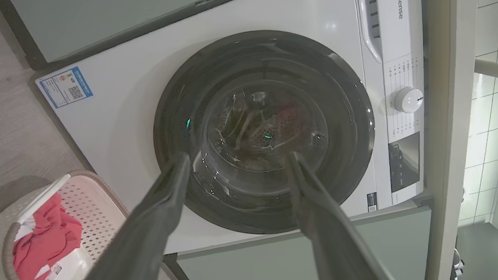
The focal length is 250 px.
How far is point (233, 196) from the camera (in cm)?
62.2
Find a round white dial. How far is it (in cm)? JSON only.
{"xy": [408, 102], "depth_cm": 52.4}
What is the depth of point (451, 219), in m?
0.679
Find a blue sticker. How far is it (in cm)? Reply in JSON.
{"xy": [65, 87], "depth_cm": 55.3}
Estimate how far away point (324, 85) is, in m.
0.499
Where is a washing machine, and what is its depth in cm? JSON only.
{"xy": [275, 75], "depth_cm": 51.2}
